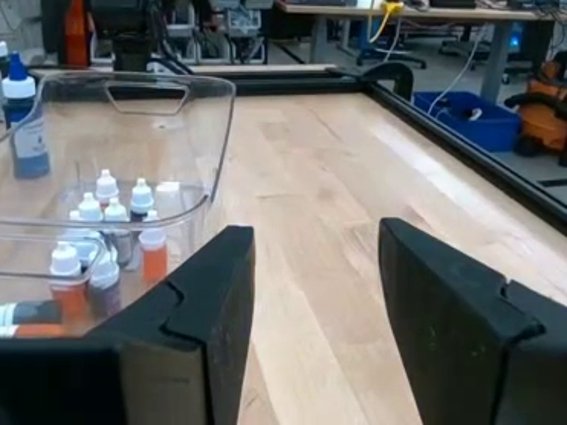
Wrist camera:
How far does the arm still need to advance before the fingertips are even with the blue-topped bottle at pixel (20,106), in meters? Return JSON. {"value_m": 0.340}
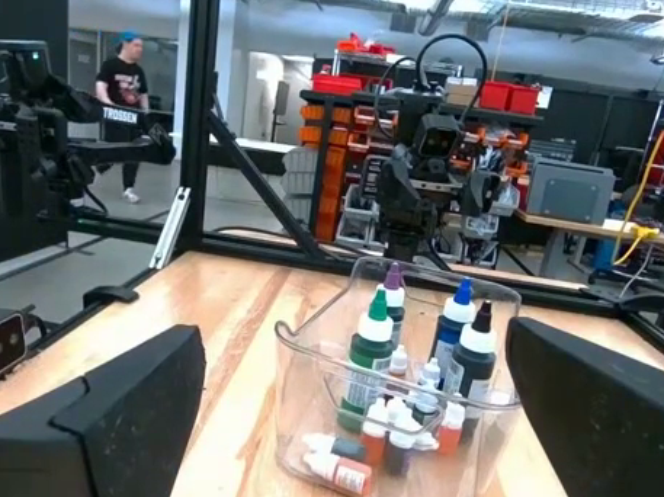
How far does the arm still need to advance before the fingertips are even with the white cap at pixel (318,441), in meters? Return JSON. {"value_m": 0.158}
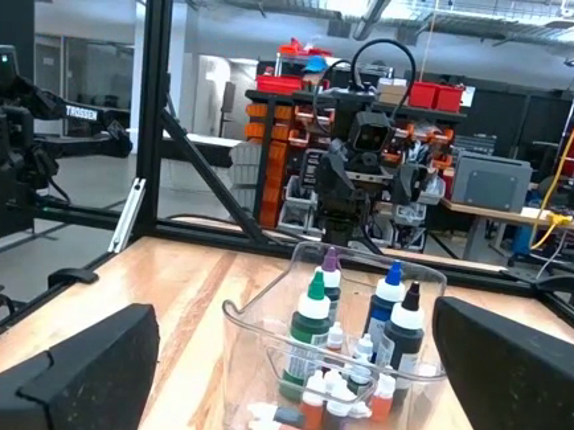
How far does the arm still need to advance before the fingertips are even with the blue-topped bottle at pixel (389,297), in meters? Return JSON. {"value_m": 0.263}
